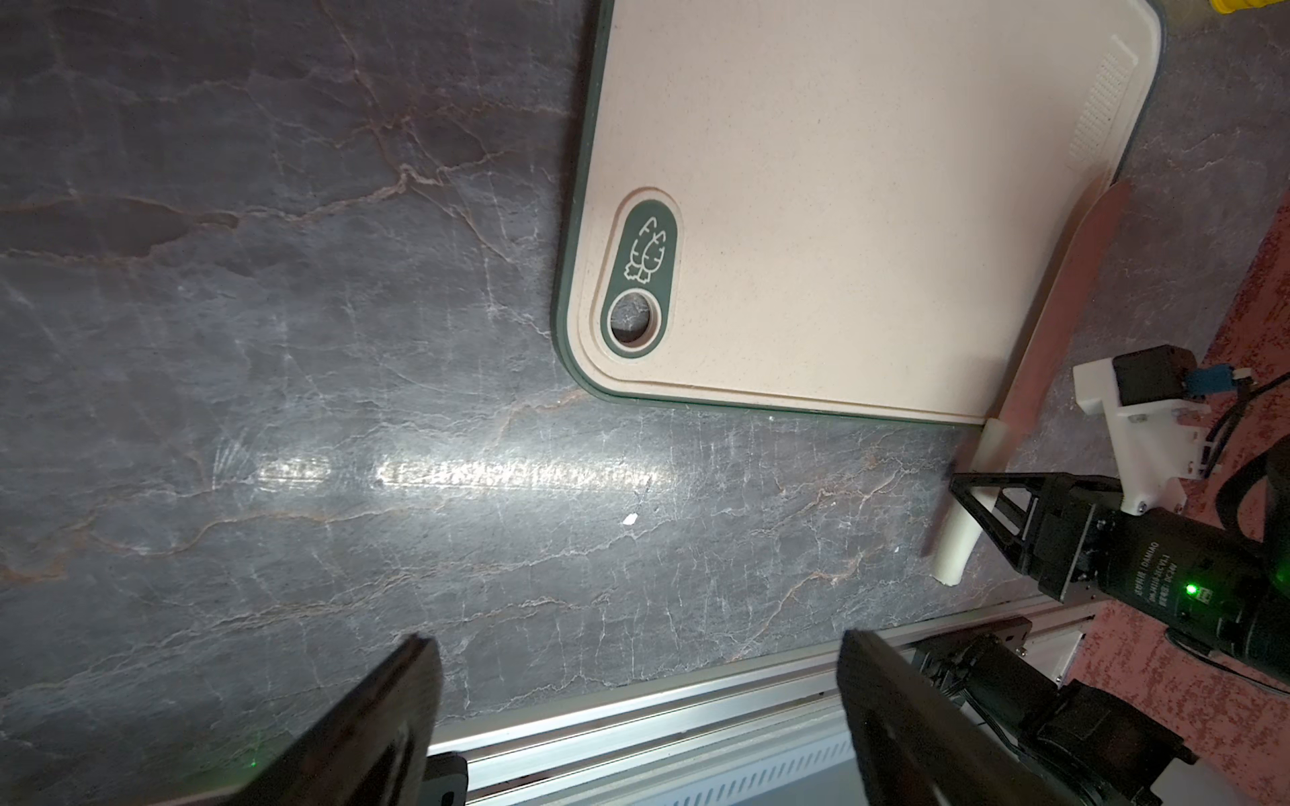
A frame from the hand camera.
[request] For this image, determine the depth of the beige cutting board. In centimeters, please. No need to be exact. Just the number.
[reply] 24
